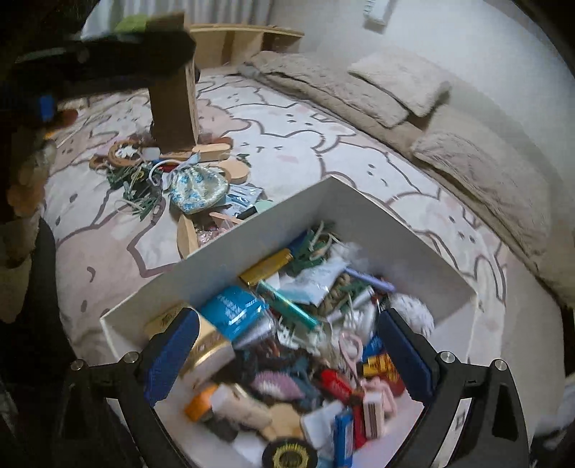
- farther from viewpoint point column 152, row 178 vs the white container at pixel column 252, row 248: point column 152, row 178
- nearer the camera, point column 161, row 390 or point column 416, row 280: point column 161, row 390
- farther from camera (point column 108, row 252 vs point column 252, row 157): point column 252, row 157
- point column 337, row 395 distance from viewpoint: 19.7 centimeters
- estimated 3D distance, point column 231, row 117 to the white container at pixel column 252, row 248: 57.0 centimeters
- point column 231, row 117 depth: 60.7 centimeters
